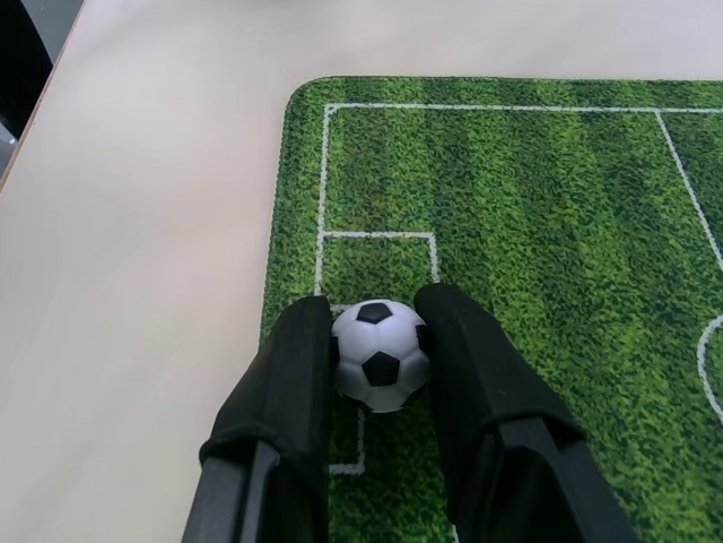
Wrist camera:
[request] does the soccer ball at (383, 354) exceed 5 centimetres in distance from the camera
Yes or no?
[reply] Yes
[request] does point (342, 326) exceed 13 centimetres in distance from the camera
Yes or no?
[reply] No
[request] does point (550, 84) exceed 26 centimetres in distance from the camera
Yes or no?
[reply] No
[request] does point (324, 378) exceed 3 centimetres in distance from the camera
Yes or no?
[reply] Yes
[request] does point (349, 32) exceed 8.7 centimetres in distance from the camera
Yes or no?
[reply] Yes
